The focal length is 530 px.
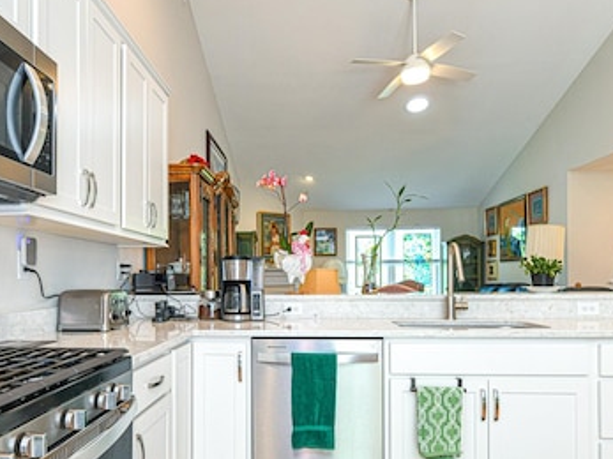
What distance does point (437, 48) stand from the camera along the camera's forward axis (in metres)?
4.05

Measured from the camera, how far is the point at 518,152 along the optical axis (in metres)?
7.07

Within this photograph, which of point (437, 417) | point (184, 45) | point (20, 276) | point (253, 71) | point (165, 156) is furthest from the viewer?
point (253, 71)

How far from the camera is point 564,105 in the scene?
19.8 feet

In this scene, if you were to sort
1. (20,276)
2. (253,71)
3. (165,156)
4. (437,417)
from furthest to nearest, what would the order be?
(253,71)
(165,156)
(437,417)
(20,276)

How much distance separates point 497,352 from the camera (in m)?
2.40

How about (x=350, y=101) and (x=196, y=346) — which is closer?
(x=196, y=346)

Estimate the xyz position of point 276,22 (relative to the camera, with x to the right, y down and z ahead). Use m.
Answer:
(-0.28, -1.79, 4.83)

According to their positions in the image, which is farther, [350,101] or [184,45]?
[350,101]

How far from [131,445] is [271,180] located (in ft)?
6.55

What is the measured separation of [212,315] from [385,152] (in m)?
4.38

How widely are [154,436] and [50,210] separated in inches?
33.7

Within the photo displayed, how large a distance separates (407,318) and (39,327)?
1975mm

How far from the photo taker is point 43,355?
137 centimetres

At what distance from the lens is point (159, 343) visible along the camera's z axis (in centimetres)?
191

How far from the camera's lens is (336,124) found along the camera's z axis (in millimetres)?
6251

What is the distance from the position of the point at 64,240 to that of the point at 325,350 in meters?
1.25

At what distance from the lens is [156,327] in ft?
8.21

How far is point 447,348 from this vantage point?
2.41 m

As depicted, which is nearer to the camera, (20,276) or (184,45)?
(20,276)

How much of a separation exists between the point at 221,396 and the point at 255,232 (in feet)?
15.6

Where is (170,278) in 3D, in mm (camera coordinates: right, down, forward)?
(-799, 288, 3047)

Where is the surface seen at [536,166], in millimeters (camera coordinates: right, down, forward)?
(2698, -713, 6630)
